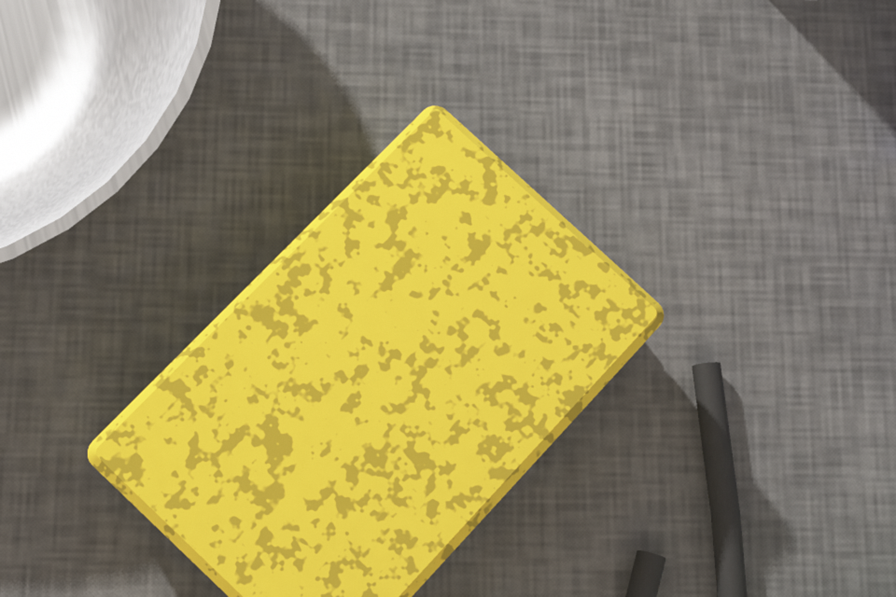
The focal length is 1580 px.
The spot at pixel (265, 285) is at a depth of 333 millimeters.
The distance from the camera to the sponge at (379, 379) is 331 millimeters.
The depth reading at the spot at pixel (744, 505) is 362 millimeters.
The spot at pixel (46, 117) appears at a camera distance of 364 millimeters.
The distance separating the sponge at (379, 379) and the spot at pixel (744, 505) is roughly 93 millimeters.
